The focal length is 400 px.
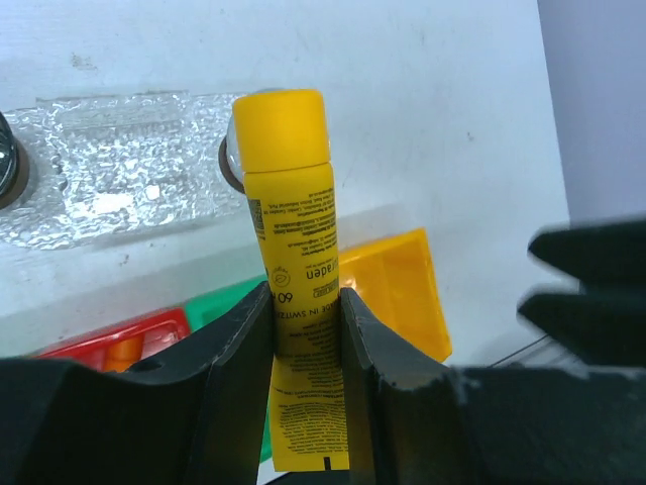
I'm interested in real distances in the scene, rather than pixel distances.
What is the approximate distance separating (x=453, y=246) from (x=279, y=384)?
426 millimetres

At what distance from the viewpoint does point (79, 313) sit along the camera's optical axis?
0.34m

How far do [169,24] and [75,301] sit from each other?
26.7 cm

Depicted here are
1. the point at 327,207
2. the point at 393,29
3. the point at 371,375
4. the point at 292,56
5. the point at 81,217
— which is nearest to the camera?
the point at 371,375

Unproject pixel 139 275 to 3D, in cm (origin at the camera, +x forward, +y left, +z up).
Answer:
(36.3, 16.6, -2.6)

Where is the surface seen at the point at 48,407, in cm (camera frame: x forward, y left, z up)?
(3.2, 2.2, -1.3)

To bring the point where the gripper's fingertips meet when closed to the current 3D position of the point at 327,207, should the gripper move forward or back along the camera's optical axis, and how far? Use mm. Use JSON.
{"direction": "back", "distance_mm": 25}

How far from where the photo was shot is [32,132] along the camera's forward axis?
0.33 metres

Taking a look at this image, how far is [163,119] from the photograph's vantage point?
1.205ft

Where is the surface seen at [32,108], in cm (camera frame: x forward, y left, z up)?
(32.5, 23.9, 11.4)

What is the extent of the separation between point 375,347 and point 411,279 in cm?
35.6

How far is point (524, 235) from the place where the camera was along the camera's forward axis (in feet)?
1.91

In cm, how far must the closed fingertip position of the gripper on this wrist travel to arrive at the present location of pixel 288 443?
6.4

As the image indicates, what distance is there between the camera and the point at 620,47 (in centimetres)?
54.8

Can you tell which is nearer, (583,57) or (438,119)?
(438,119)

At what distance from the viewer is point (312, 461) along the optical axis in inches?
6.47

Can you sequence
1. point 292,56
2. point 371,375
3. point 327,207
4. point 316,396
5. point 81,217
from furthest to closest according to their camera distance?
point 292,56 → point 81,217 → point 316,396 → point 327,207 → point 371,375

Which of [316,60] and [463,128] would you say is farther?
[463,128]

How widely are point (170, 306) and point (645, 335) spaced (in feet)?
1.16

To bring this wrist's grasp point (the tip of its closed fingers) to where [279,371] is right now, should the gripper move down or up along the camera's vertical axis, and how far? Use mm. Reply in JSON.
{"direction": "down", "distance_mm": 27}

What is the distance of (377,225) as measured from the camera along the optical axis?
471mm

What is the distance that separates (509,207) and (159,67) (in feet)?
1.57

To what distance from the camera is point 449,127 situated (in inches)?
20.31

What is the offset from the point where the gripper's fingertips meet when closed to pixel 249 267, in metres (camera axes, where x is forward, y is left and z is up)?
(0.257, 0.068, -0.004)

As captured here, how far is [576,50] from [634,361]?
25.18 inches

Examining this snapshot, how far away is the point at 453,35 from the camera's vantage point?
515 millimetres
